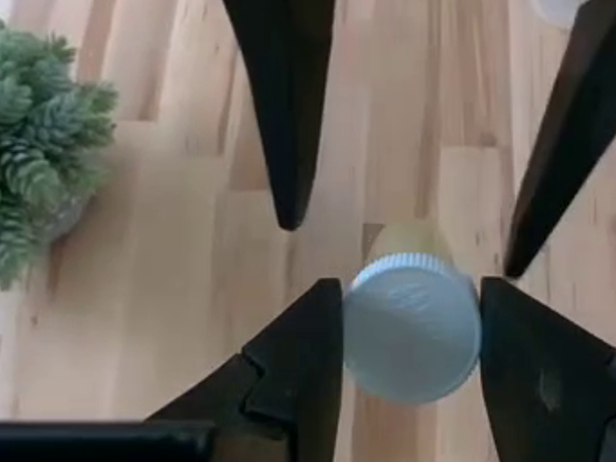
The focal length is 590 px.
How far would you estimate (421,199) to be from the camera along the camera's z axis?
0.335 metres

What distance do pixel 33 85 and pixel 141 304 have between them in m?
0.135

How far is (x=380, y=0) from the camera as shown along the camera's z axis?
0.371 meters

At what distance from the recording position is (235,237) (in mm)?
347

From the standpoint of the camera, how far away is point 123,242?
0.356m

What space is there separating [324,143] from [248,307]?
0.106 metres

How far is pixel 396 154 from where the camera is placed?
344mm

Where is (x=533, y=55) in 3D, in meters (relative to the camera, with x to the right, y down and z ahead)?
(0.139, -0.109, 0.345)

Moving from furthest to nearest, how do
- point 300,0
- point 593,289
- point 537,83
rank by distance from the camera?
point 537,83
point 593,289
point 300,0

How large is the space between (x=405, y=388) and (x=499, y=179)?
9.91 inches

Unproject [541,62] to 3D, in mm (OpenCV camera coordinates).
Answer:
(143, -104, 343)

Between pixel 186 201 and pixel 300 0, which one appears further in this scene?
pixel 186 201

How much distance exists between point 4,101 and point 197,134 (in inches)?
4.96

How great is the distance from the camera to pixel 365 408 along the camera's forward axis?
31.3 centimetres

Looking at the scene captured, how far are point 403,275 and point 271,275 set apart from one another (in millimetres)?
244

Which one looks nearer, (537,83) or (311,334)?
(311,334)

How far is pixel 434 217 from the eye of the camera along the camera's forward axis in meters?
0.331

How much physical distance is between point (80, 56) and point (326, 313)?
14.33 inches

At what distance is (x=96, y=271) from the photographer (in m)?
0.355

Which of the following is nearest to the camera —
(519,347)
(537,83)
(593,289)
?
(519,347)

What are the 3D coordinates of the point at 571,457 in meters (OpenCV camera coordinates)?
(0.030, 0.026, 0.066)

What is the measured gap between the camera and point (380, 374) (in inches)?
4.08

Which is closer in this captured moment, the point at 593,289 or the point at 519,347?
the point at 519,347
